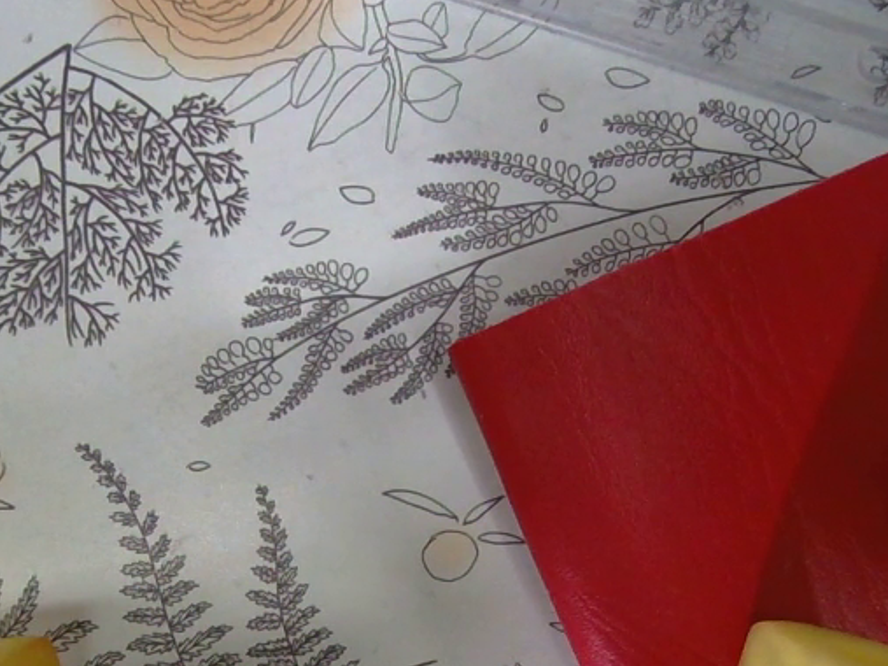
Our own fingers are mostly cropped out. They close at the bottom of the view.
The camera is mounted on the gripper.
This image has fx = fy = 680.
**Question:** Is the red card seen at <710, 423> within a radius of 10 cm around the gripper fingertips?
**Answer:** Yes.

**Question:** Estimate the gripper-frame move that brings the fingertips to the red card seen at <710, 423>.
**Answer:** Right by 4.2 cm, then up by 3.0 cm, then forward by 1.4 cm.

